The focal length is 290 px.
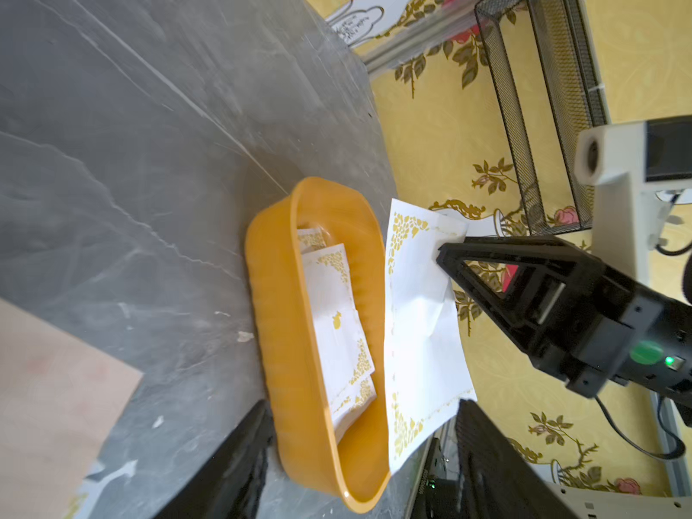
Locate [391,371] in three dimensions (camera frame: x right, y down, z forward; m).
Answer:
(0.029, 0.065, 0.180)

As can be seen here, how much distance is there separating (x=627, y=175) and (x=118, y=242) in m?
0.279

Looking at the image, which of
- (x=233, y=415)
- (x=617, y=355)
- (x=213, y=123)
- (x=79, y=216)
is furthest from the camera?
(x=213, y=123)

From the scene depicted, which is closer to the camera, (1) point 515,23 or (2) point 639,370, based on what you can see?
(2) point 639,370

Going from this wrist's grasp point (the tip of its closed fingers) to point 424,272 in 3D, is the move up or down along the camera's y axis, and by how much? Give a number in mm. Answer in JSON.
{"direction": "up", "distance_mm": 40}

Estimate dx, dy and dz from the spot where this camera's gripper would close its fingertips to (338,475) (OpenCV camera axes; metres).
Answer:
(-0.009, 0.083, 0.095)

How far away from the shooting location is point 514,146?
0.535 m

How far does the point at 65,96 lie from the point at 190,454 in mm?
199

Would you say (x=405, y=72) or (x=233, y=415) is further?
(x=405, y=72)

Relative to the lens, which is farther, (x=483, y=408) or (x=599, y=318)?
(x=483, y=408)

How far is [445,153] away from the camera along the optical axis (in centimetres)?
65.7

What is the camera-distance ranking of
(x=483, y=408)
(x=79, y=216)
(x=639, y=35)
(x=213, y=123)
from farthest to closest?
(x=483, y=408), (x=639, y=35), (x=213, y=123), (x=79, y=216)

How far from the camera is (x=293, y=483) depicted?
9.58 inches

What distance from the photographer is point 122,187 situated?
0.175m

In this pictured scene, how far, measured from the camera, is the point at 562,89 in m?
0.466

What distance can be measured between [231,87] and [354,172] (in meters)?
0.233

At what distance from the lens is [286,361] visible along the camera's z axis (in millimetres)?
214

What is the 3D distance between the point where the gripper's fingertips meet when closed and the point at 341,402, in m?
0.208

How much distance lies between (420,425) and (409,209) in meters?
0.136

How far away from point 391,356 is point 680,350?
0.144 metres

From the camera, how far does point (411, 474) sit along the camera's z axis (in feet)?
1.419

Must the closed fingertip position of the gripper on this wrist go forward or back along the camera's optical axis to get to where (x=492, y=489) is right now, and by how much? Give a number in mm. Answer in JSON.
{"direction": "back", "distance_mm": 25}

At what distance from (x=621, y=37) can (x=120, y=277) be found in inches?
31.92

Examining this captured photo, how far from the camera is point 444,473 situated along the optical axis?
51.1cm

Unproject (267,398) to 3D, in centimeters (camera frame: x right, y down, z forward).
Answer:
(-6.1, 10.3, 23.7)

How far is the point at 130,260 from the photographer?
17.2 cm

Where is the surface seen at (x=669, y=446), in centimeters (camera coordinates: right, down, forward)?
(63.6, 34.3, 54.1)
